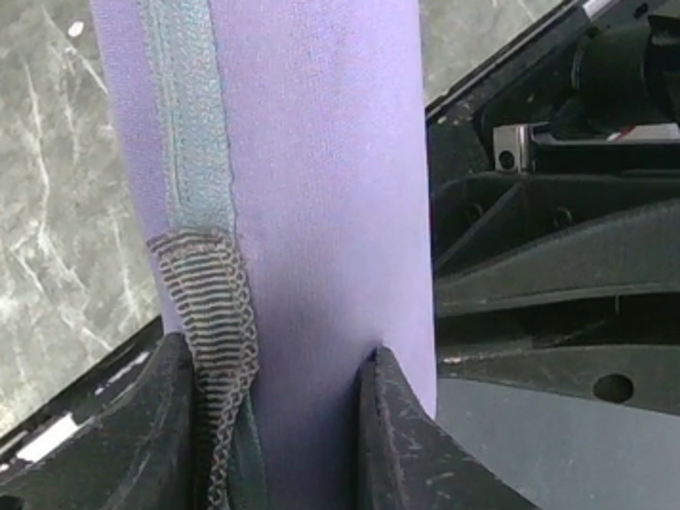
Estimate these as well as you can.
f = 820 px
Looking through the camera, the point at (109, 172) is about 391 mm away.
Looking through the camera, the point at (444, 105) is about 484 mm away.
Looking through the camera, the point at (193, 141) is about 114 mm away.
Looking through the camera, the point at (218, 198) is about 116 mm away.
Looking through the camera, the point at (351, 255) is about 127 mm away.
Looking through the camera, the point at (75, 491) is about 81 mm away.
